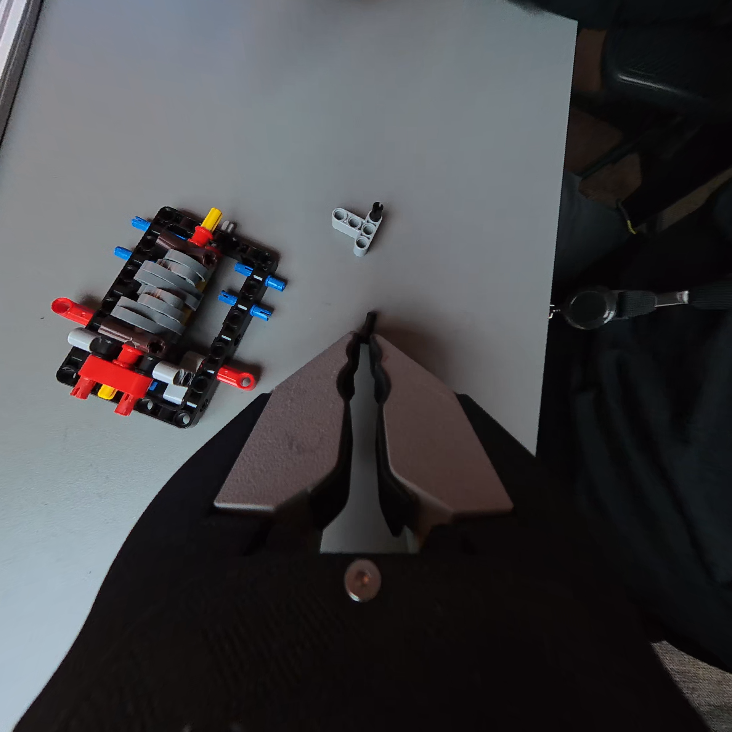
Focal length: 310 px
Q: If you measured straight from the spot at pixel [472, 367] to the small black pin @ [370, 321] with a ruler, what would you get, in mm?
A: 59 mm
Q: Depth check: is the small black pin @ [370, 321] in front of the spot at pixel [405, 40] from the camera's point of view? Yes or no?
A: Yes
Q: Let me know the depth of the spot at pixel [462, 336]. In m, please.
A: 0.163 m
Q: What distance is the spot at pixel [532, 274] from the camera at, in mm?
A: 174 mm
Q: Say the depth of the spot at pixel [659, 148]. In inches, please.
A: 34.2 in
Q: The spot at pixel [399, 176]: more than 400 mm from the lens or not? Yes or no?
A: No
